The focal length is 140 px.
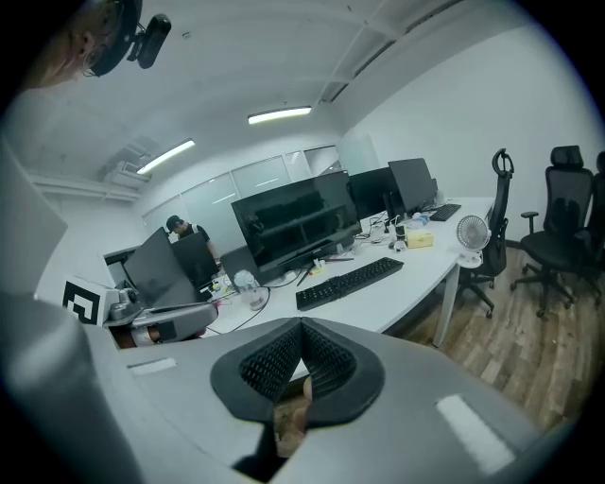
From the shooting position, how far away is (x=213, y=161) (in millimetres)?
2390

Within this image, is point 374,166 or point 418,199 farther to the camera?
point 374,166

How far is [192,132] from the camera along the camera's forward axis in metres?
2.030

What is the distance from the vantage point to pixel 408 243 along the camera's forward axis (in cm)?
60.1

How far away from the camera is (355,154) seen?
2836mm

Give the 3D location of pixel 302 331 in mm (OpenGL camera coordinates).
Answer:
(0, -65, -97)

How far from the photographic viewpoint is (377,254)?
683 mm

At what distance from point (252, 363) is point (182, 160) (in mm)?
3684

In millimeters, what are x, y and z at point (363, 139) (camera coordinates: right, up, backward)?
(1301, 2258, -2511)

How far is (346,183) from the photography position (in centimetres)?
72.3

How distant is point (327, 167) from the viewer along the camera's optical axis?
3207mm

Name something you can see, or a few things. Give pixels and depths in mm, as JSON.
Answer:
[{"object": "keyboard", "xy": [348, 282], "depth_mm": 520}]

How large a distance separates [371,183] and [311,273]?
36.57 inches

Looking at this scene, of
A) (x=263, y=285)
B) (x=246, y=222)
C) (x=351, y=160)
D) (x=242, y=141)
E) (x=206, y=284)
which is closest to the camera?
(x=246, y=222)

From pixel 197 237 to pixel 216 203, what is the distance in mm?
2039

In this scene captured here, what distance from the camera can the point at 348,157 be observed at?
303.8cm

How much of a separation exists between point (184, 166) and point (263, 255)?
3181mm

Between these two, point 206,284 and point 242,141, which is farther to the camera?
point 242,141
